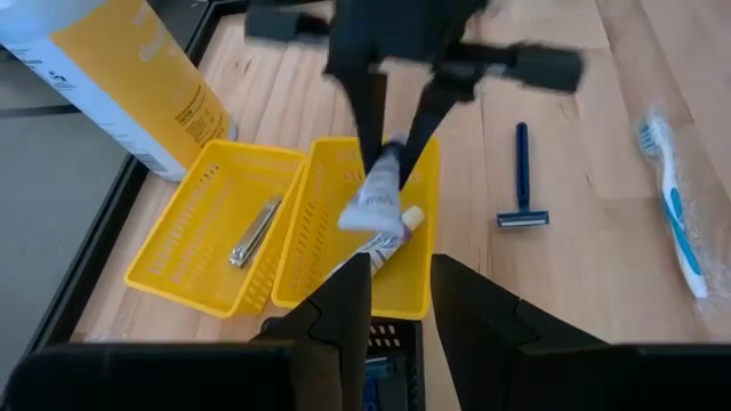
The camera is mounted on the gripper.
The blue-and-white toothbrush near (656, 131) sits on which side of the fingers, left or right?
A: left B: right
B
please estimate depth for the blue-and-white toothbrush
A: 12 inches B: 9 inches C: 18 inches D: 6 inches
A
